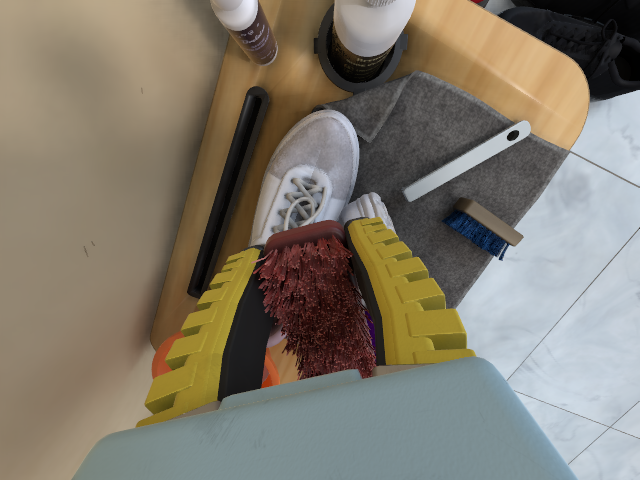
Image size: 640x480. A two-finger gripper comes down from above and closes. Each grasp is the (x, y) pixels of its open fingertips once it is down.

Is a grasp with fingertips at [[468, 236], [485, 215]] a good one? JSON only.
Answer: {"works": false, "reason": "too_narrow"}

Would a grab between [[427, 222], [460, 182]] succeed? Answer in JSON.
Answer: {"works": false, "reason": "slips"}

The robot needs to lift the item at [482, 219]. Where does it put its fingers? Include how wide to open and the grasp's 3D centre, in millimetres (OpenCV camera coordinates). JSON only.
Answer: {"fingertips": [[460, 244], [493, 206]], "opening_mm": 59, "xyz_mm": [195, -17, 321]}

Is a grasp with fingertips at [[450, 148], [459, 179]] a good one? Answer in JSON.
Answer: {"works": true}

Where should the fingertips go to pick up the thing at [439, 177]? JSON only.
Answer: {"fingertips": [[455, 144], [467, 177]]}

